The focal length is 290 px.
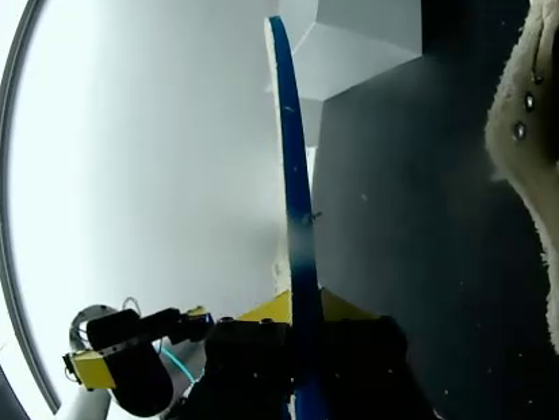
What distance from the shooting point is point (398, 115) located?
33.9 cm

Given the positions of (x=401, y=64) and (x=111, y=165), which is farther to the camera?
(x=111, y=165)

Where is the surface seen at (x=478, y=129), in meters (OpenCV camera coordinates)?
(0.180, -0.072, 0.207)

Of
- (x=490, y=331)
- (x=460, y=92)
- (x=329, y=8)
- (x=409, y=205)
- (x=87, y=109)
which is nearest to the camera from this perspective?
(x=490, y=331)

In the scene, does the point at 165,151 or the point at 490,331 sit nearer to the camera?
the point at 490,331

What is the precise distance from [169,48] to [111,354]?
4.916ft

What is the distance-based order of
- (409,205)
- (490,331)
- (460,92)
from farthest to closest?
(409,205) → (460,92) → (490,331)

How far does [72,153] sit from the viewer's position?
1222mm

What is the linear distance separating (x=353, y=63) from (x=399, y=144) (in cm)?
13.8

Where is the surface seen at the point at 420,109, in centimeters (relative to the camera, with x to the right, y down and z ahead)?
(16.6, -11.9, 29.4)

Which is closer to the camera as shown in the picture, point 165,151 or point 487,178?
point 487,178

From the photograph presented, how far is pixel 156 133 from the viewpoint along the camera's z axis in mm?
1321

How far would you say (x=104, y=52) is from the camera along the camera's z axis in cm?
119.0

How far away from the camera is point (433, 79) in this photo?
0.872ft

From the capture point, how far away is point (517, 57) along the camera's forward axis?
8.6 cm

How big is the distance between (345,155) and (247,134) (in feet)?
3.22

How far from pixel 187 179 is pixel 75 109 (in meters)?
0.78

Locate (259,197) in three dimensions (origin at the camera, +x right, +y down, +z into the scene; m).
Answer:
(-0.104, -0.065, 1.456)

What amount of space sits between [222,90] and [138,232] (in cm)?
84.6

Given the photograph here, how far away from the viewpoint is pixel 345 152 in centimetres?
50.7

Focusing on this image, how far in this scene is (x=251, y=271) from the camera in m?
1.49

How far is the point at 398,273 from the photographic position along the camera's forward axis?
0.33 metres

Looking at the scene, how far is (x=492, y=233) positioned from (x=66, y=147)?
1.71m
